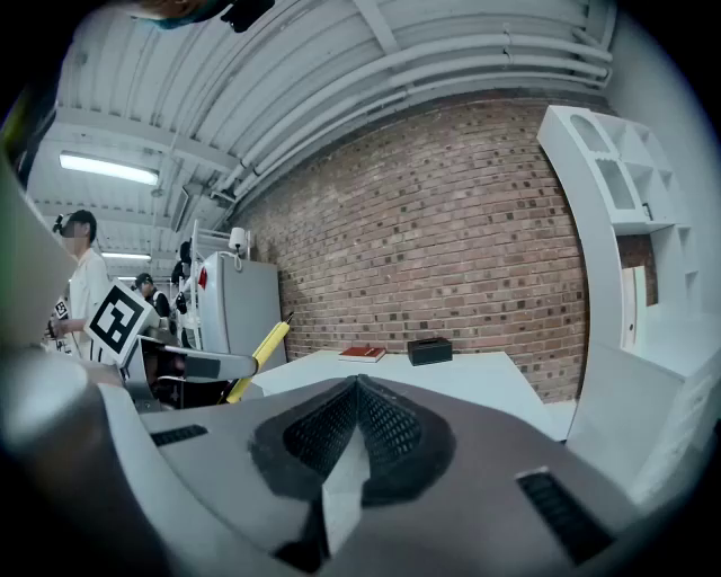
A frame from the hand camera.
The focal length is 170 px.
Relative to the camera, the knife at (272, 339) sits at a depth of twenty centimetres.
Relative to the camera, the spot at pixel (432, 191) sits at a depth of eighty-nine centimetres.
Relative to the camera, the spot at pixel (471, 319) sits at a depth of eighty centimetres.
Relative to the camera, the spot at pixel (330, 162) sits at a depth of one hundred twenty-four centimetres.
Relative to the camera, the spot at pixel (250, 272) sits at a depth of one hundred sixteen centimetres.
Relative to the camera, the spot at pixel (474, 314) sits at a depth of seventy-nine centimetres.
